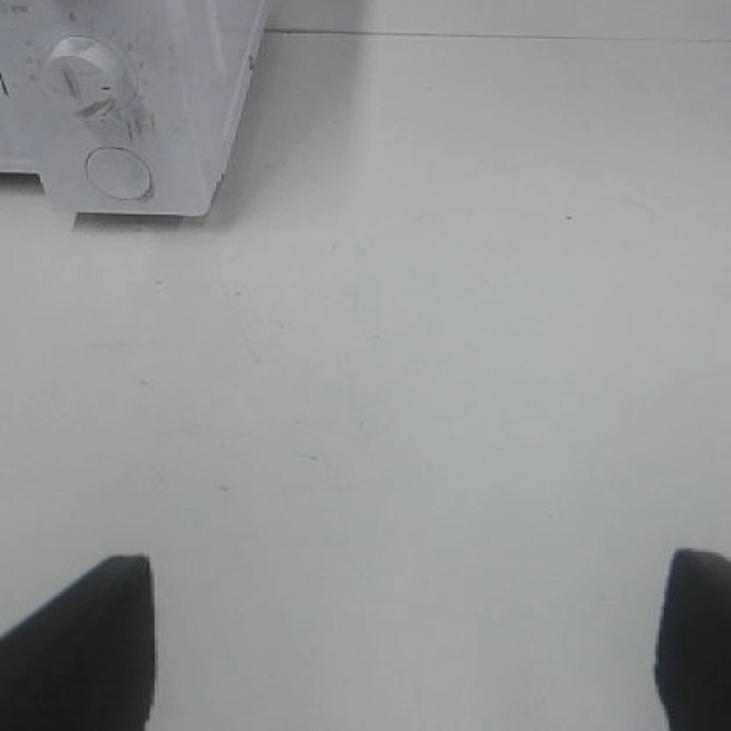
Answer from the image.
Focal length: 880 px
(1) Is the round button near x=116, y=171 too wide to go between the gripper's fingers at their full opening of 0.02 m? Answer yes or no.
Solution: yes
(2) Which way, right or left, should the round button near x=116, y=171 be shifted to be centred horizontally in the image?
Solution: right
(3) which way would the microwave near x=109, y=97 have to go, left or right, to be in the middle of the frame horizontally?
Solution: right
